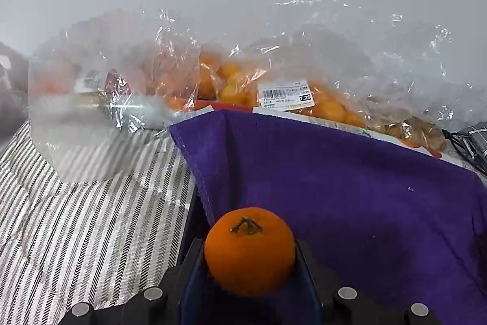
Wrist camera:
In the real world, how wide is the tangerine?
Answer:
3.9 centimetres
Estimate the real-world distance between the purple towel at (355, 193) and the striped cloth at (50, 225).
Answer:
25.1 centimetres
What distance is the striped cloth from the camera at?
Answer:
14.1 centimetres
So how far away from us is the tangerine in this picture?
Answer:
9.8 centimetres
